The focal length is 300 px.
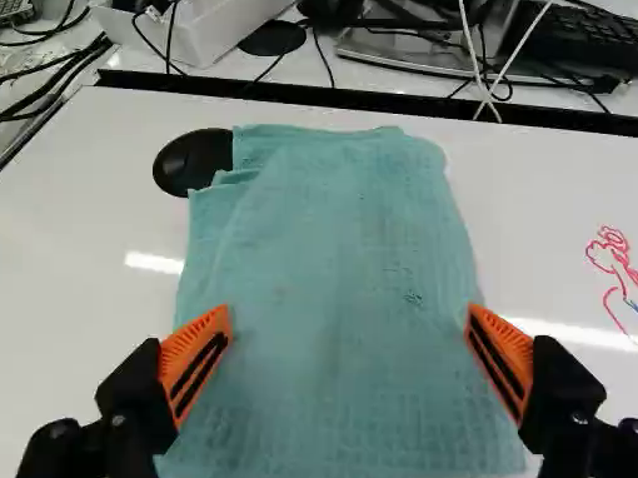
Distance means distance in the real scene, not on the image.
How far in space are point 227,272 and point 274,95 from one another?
0.763 ft

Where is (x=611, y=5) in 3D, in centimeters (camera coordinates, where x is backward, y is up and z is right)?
(-41.6, 36.1, 44.9)

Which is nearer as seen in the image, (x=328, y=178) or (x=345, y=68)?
(x=328, y=178)

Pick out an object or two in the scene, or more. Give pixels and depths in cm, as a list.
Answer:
- white table (45, 272): 23.5 cm
- towel (339, 259): 20.5 cm

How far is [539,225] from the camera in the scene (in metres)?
0.23

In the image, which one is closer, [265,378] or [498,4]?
[265,378]

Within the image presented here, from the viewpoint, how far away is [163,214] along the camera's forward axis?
0.841 ft

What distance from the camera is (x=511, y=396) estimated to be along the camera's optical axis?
0.12 m

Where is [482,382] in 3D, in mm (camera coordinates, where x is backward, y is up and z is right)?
(-158, -80, 91)

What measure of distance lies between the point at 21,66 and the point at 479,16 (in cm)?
64.8

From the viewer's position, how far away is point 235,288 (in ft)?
0.65

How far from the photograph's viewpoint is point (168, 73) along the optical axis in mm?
329

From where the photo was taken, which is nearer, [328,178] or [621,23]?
[328,178]

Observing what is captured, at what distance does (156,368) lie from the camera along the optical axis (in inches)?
4.69

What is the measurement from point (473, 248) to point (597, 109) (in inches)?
9.24

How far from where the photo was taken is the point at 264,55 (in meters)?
0.37

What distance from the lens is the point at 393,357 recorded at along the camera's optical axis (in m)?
0.17

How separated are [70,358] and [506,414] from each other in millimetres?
262
